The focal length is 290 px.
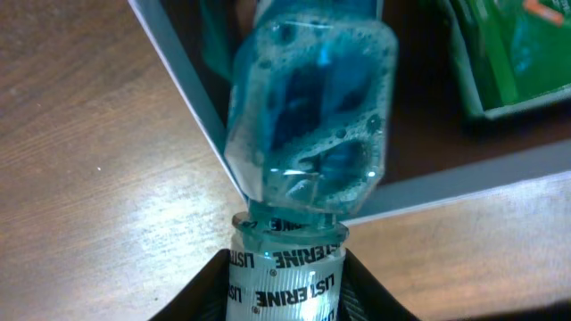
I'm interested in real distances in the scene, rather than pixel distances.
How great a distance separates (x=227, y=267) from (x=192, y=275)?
20.9cm

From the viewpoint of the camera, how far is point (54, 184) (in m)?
0.218

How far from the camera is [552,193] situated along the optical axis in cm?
20.4

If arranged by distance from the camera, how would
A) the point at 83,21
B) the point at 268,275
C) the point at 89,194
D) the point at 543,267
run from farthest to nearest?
the point at 543,267 > the point at 89,194 > the point at 83,21 > the point at 268,275

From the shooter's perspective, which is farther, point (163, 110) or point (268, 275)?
point (163, 110)

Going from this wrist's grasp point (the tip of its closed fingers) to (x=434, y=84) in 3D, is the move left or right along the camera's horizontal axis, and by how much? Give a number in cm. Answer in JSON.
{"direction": "right", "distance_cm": 8.3}

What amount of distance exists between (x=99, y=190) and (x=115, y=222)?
1.30 inches

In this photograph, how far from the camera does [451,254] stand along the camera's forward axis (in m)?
0.240

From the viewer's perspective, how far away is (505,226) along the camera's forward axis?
222mm

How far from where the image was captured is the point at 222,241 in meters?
0.242

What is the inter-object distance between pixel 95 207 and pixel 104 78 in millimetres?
111

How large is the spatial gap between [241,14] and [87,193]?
179mm

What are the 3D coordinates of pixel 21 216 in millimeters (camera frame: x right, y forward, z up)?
(-219, 237, -46)

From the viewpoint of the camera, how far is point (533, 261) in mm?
240

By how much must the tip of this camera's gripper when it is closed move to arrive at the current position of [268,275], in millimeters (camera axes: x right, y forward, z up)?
(-4, -27, 6)

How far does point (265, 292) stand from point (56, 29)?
18.7 centimetres

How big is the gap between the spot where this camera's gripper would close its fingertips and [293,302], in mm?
27

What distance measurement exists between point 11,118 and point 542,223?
0.388 m

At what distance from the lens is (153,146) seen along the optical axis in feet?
0.648

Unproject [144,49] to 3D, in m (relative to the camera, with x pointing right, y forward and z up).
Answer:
(-0.081, 0.164, 0.064)

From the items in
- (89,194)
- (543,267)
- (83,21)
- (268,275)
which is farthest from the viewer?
(543,267)

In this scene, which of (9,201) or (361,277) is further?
(9,201)

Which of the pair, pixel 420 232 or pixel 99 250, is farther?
pixel 99 250

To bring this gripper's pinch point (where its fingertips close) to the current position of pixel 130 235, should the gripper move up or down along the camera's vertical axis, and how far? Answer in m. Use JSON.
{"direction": "down", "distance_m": 0.030}

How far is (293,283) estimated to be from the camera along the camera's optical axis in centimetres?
6.9

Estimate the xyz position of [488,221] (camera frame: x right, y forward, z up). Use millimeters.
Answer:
(155, 220, -47)

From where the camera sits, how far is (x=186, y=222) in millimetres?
233
